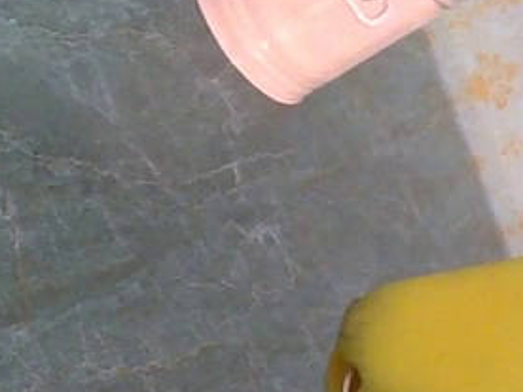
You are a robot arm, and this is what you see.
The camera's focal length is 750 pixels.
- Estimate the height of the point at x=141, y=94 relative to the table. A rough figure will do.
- approx. 0 centimetres
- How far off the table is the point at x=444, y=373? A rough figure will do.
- approx. 13 centimetres
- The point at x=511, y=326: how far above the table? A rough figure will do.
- approx. 14 centimetres
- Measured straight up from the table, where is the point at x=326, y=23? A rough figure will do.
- approx. 5 centimetres
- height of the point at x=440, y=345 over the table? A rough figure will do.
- approx. 13 centimetres
